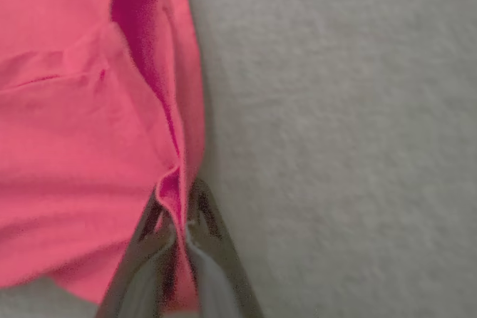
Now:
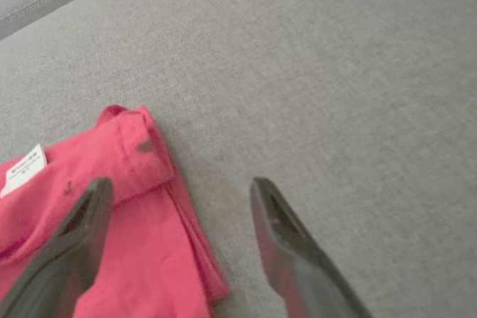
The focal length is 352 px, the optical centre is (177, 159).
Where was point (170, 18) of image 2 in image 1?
out of view
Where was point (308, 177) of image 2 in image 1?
out of view
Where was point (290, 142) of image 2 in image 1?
out of view
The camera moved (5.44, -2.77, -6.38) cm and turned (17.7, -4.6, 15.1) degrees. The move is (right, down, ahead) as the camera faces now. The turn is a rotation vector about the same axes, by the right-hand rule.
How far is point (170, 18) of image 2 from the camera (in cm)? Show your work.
Match in image 1: out of view, so can't triangulate
Depth ≈ 26.8 cm
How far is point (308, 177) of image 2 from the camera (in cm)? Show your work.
Match in image 1: out of view, so can't triangulate
Depth ≈ 16.1 cm
